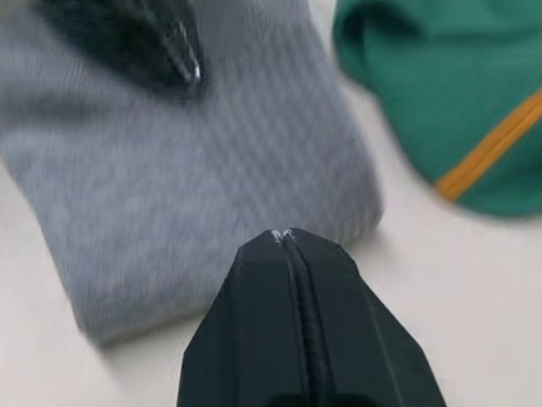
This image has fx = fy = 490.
the point at [92, 193] distance from viewpoint: 11.9 cm
the grey socks near [169, 185] z distance from camera: 12.1 cm
farther target (the point at [436, 192], the point at [327, 213]): the point at [436, 192]
